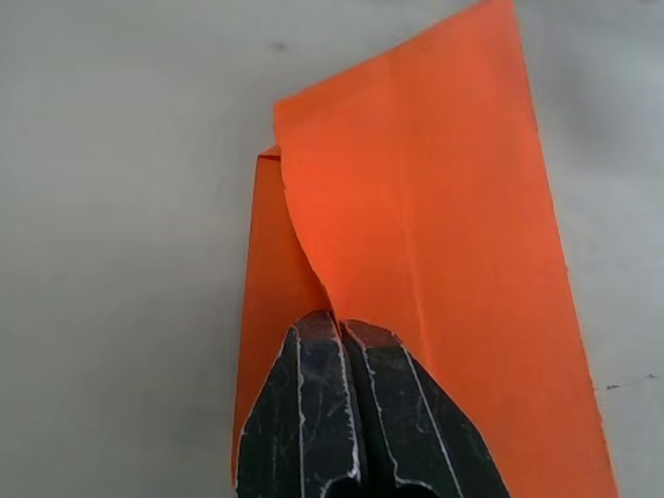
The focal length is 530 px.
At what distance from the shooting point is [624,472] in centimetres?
10.0

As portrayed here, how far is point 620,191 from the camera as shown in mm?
134

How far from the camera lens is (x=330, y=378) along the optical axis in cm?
7.2

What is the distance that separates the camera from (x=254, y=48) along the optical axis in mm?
132

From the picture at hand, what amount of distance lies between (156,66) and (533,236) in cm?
9.4

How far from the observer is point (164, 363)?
91 millimetres

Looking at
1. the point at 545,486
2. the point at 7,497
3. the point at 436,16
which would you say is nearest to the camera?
the point at 7,497

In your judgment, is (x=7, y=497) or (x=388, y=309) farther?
(x=388, y=309)

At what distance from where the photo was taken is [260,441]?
0.210 ft

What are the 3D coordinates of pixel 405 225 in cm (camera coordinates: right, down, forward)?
(1.6, -0.5, 11.8)

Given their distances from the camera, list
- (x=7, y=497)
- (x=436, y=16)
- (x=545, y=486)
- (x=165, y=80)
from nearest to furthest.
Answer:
(x=7, y=497), (x=545, y=486), (x=165, y=80), (x=436, y=16)

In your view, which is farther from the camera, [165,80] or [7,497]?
[165,80]

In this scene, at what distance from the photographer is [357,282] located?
110 mm

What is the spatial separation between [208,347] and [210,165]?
40mm

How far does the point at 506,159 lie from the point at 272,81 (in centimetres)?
5.9

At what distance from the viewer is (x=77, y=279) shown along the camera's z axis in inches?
3.76

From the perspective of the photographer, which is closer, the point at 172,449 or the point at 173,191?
the point at 172,449

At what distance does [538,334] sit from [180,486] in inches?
2.97

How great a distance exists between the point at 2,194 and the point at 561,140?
0.423 feet

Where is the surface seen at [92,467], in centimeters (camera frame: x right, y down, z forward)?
(-3.8, 3.5, 8.1)

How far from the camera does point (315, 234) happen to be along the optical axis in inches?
4.40

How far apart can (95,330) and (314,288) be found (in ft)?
0.136

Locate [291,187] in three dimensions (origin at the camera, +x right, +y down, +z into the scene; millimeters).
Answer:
(-9, -13, 116)
